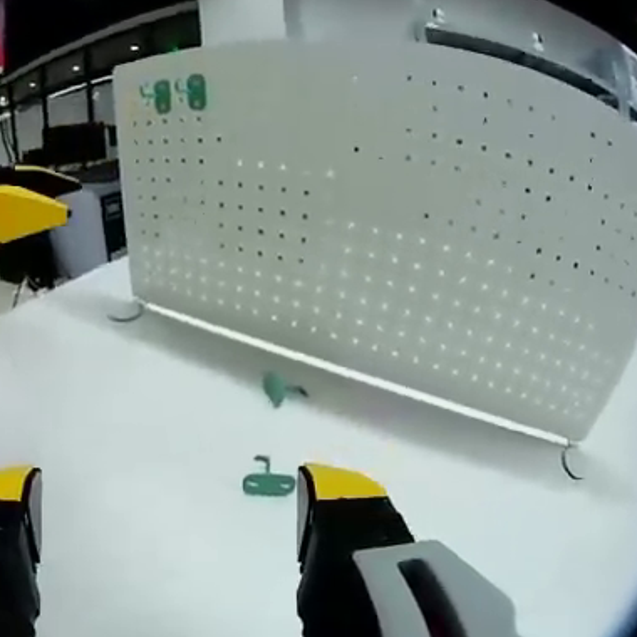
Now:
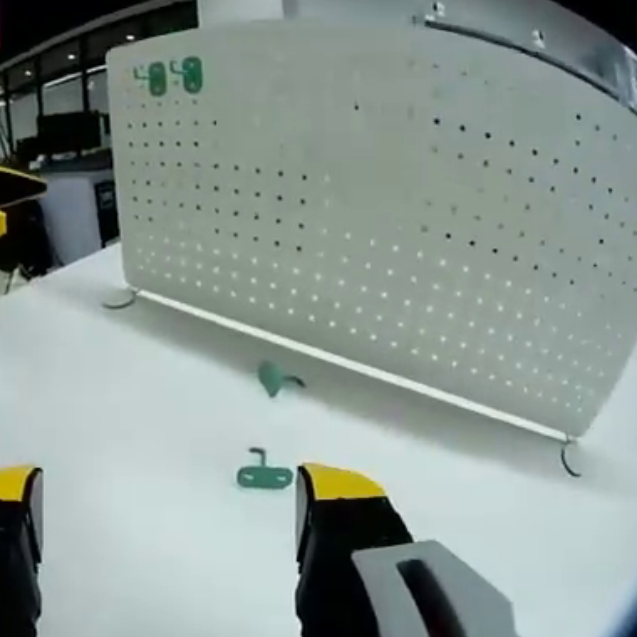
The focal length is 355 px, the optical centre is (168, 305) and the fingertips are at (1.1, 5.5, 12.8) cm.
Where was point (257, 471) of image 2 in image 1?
[261, 479]
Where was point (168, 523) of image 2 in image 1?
[173, 530]
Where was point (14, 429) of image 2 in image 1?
[24, 439]
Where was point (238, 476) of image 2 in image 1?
[243, 484]
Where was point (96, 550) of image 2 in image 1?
[101, 554]
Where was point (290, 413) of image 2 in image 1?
[294, 422]
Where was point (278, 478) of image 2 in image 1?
[282, 485]
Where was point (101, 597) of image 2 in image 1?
[106, 600]
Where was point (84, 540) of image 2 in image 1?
[87, 544]
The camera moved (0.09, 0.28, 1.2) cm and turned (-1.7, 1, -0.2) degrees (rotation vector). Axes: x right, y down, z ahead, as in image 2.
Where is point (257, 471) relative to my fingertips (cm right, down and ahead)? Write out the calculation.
Match in image 1: (261, 479)
Lens distortion: too large to triangulate
Depth ≈ 25.0 cm
Right of the camera ≈ 6.9 cm
Down from the camera ≈ 13.0 cm
Offset = (right, down, depth) − fingertips = (6.9, 13.0, 25.0) − (1.1, 5.5, 12.8) = (5.8, 7.5, 12.2) cm
Between the fingers? no
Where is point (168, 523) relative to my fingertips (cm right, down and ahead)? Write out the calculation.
Match in image 1: (173, 530)
Lens distortion: too large to triangulate
Depth ≈ 23.1 cm
Right of the camera ≈ 0.0 cm
Down from the camera ≈ 16.5 cm
Offset = (right, down, depth) − fingertips = (0.0, 16.5, 23.1) − (1.1, 5.5, 12.8) = (-1.1, 11.0, 10.3) cm
Between the fingers? no
